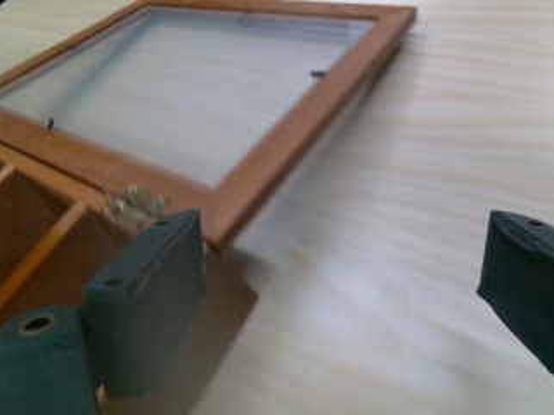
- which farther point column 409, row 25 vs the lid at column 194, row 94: lid at column 194, row 94
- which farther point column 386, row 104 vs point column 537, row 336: point column 386, row 104
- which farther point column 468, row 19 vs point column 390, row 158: point column 468, row 19
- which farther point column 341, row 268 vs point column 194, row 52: point column 194, row 52
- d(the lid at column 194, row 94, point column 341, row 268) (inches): 6.8
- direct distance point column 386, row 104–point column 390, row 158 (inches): 1.5
